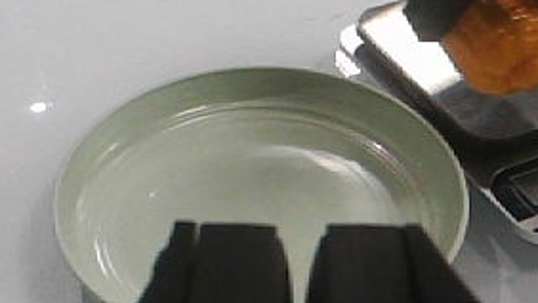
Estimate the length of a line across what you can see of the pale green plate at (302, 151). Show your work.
True span: about 19.4 cm
Edges: (61, 179), (466, 209)
Span in pixels = sqrt((466 - 61)^2 + (209 - 179)^2) = 406 px
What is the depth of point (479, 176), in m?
0.463
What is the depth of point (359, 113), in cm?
51.1
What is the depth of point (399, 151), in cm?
49.1
